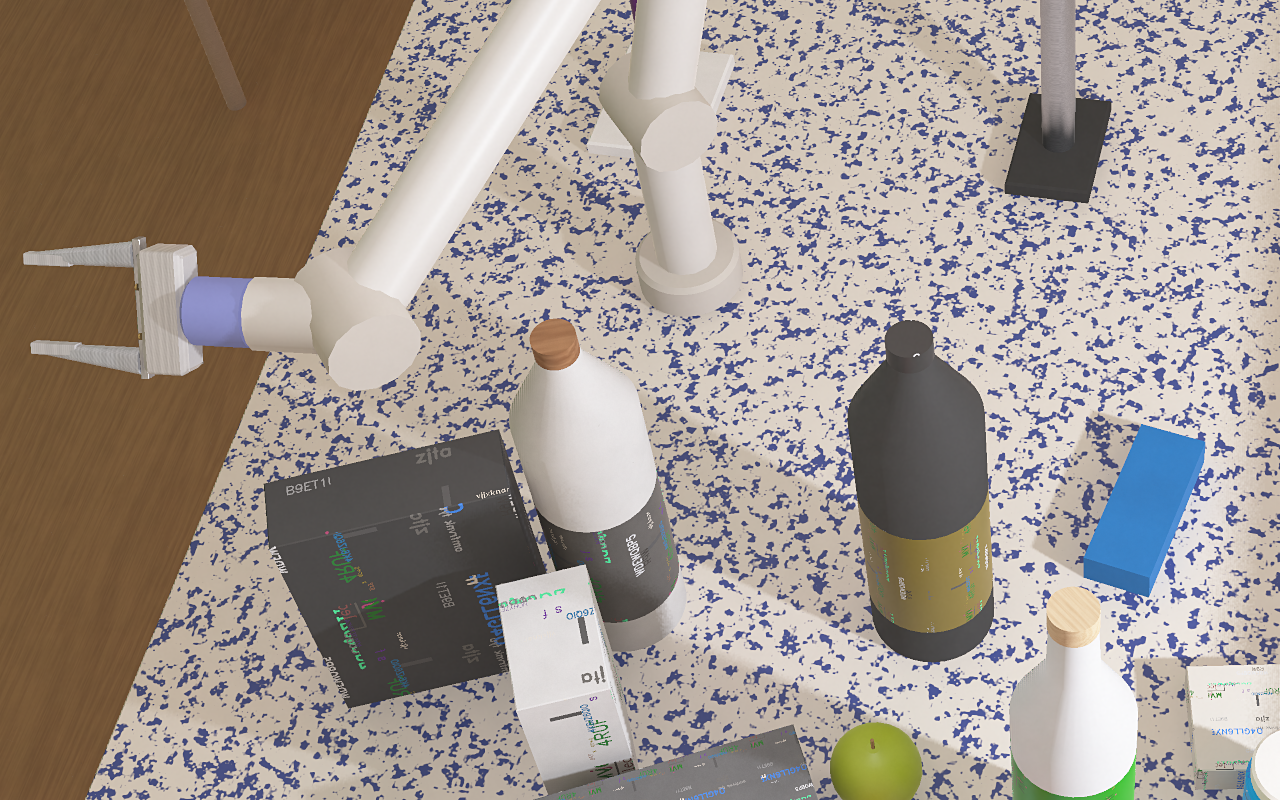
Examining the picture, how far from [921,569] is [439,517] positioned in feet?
1.063

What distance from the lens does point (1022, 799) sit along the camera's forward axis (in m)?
1.390

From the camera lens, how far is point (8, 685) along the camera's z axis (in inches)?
103.15

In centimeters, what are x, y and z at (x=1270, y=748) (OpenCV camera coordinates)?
(39.7, 21.9, 140.6)

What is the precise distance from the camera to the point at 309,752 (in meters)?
1.623

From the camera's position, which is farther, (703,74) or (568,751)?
(703,74)

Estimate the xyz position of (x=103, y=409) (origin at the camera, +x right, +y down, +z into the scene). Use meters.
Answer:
(-0.687, 0.012, 2.863)

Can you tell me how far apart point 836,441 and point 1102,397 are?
0.206m

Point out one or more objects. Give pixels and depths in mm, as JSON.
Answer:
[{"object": "box", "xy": [565, 679], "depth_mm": 1448}, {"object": "bottle", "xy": [1073, 713], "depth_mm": 1300}]

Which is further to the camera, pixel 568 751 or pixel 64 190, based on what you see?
pixel 64 190

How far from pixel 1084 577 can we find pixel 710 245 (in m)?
0.408

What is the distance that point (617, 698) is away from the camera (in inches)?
59.28

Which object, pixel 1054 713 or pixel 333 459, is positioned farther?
pixel 333 459

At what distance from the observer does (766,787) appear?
1.468 metres

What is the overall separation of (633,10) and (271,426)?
1.508 feet

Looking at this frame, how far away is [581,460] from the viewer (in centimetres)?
145.3

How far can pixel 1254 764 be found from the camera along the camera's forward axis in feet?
4.596

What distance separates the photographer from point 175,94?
126.52 inches
